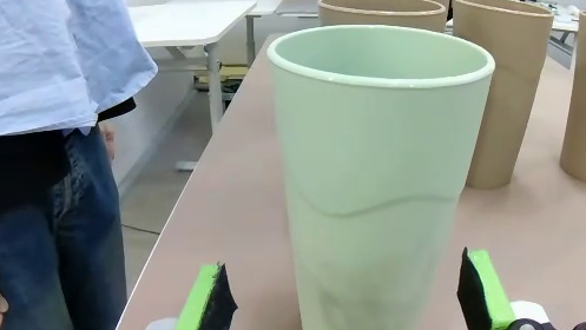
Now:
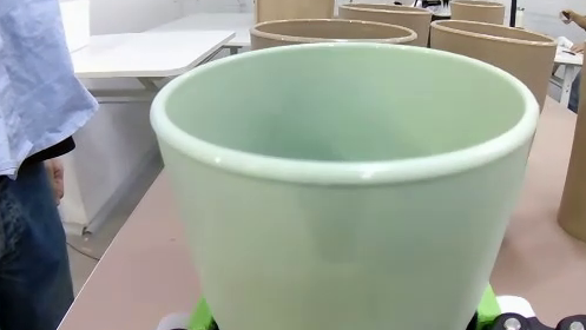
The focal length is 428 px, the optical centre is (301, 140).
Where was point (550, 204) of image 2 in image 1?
[553, 150]
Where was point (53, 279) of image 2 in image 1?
[108, 235]
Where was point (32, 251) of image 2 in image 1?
[90, 204]
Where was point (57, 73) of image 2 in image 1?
[120, 39]
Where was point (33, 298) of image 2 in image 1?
[88, 249]
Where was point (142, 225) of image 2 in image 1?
[210, 167]
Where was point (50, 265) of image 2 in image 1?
[105, 217]
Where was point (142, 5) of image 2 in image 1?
out of view
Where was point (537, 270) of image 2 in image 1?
[542, 200]
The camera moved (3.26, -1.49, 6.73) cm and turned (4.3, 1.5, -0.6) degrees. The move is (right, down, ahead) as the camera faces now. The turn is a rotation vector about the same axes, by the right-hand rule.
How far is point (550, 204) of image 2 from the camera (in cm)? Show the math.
In image 1: (553, 150)
Lens distortion: too large to triangulate
Depth by eye ≈ 36.2 cm
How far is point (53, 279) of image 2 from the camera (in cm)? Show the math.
In image 1: (108, 235)
Lens distortion: too large to triangulate
Depth by eye ≈ 48.0 cm
